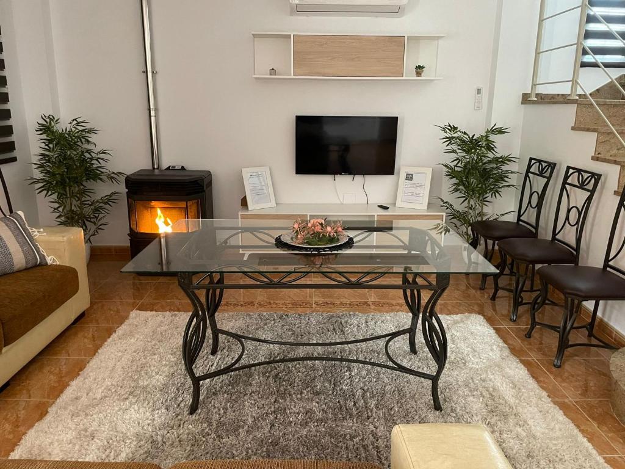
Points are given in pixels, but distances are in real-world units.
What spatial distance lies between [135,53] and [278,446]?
3.71 m

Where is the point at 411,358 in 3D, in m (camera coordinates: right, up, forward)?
(0.56, -0.70, 2.87)

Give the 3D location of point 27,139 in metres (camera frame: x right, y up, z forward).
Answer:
(-2.45, 0.82, 4.34)

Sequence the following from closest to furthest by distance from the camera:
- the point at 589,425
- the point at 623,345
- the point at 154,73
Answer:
the point at 589,425, the point at 623,345, the point at 154,73

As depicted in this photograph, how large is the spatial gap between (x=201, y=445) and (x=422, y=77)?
3.45m

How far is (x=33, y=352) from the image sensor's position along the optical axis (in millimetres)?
2752

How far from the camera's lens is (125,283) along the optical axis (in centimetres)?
421

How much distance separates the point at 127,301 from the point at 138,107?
183cm

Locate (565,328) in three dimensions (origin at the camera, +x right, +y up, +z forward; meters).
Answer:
(1.42, -0.53, 2.84)

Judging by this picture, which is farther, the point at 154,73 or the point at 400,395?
the point at 154,73

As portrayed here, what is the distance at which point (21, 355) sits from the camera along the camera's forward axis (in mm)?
2625

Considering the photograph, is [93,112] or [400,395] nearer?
[400,395]

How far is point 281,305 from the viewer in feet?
12.4

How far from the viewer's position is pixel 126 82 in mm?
4516

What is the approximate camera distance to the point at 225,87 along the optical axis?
4.54 metres

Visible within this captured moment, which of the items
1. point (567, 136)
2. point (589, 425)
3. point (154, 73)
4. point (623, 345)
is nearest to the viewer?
point (589, 425)

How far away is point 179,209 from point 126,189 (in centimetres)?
57

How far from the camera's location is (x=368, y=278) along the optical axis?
2271 mm

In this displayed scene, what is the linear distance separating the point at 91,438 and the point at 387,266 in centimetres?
149

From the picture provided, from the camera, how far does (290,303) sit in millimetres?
3830

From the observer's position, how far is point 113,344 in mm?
3037

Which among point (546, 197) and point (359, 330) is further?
point (546, 197)

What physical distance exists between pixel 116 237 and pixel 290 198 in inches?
67.8
